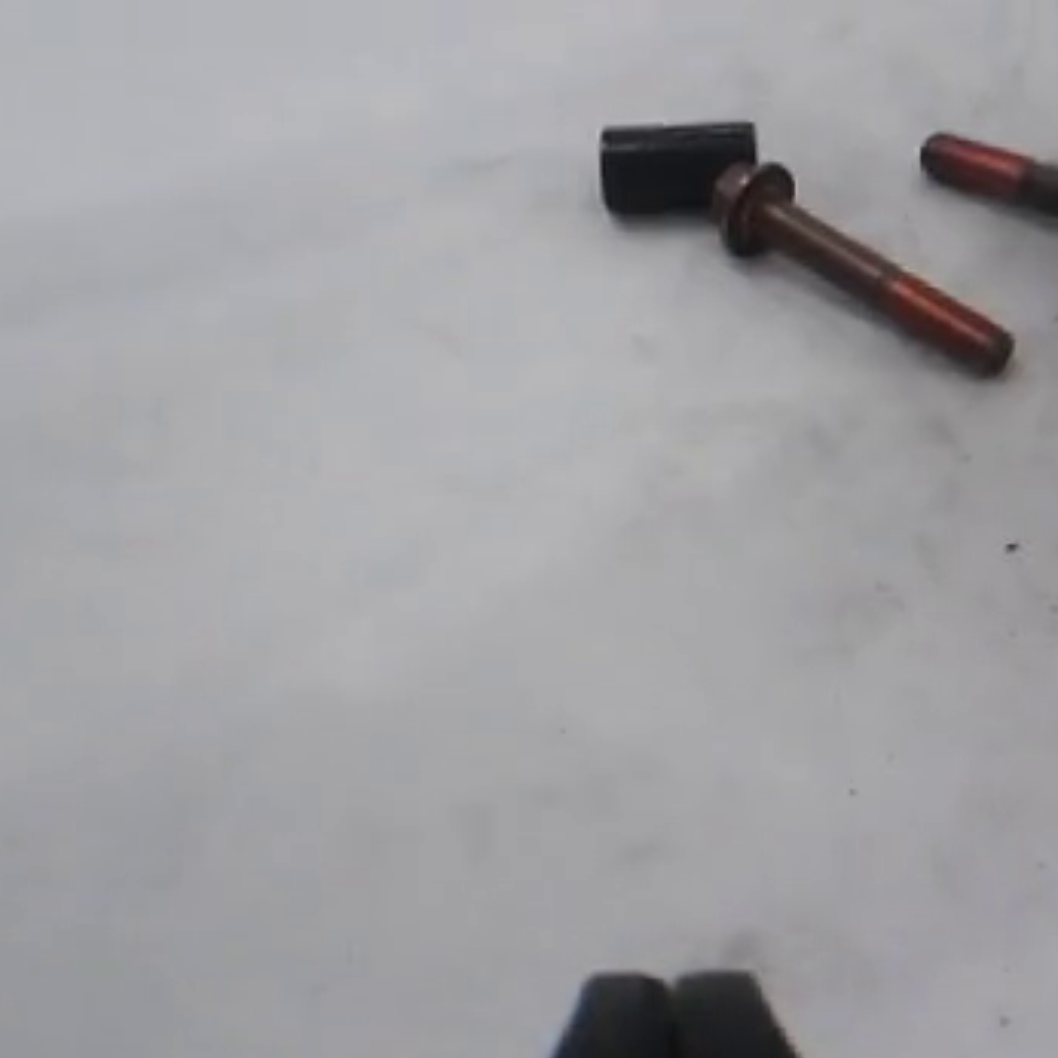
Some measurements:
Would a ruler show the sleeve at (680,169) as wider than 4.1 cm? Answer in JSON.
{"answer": false}

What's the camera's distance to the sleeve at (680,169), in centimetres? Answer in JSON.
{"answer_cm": 32.8}

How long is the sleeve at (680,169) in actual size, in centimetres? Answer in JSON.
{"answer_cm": 2.8}

